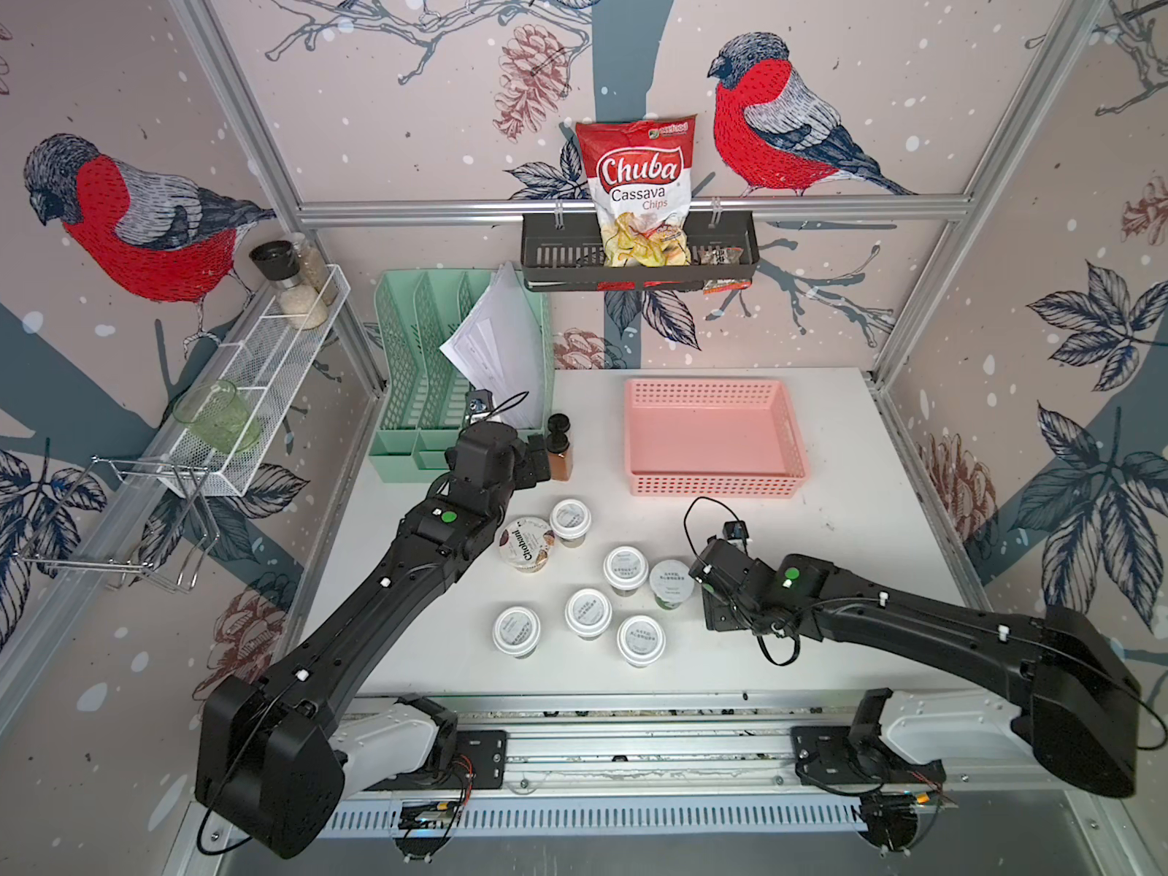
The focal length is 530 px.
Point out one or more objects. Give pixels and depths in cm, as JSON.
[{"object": "pink plastic basket", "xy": [690, 437], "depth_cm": 113.5}, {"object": "brown foil-lid yogurt cup", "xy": [526, 544], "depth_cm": 91.3}, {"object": "green plastic file organizer", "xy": [419, 384], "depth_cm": 123.2}, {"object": "red Chuba cassava chips bag", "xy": [640, 227], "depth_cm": 86.9}]
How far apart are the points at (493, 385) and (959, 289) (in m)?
0.909
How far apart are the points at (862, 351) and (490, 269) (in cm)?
86.2
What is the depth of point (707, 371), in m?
1.256
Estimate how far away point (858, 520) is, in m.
1.002
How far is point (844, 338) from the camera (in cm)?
122.4
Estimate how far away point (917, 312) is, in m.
1.112
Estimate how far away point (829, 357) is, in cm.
124.1
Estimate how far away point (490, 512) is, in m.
0.602
